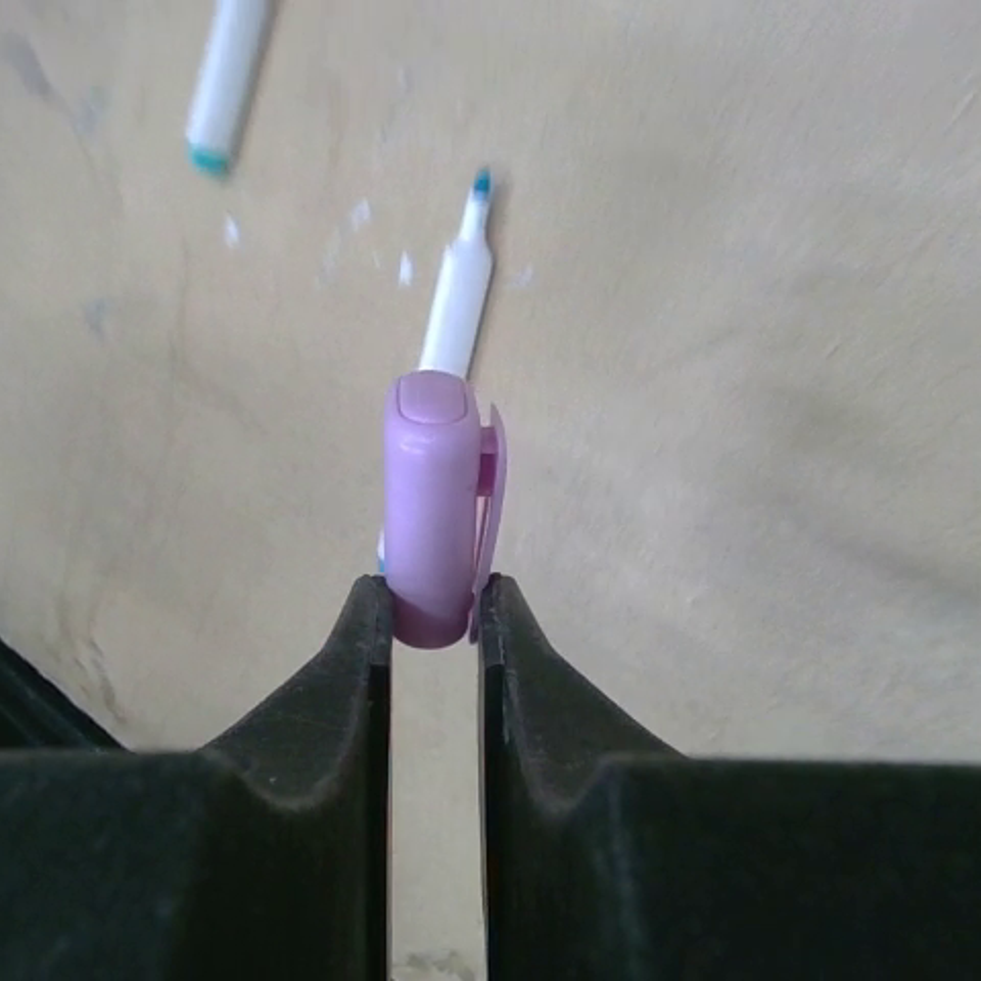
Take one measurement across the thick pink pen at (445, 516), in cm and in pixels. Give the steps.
Real span ≈ 4.1 cm
Edges: (445, 375), (445, 644)
Span in pixels = 644 − 375 = 269 px
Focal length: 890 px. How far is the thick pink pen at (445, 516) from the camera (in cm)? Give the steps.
Distance from the camera = focal length × real span / span in pixels = 890 × 4.1 / 269 = 13.6 cm
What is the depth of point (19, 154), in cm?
34.0
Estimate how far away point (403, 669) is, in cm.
26.9
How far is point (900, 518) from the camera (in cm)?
17.7
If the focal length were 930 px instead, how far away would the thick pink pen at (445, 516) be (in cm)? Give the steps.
Distance from the camera = focal length × real span / span in pixels = 930 × 4.1 / 269 = 14.2 cm
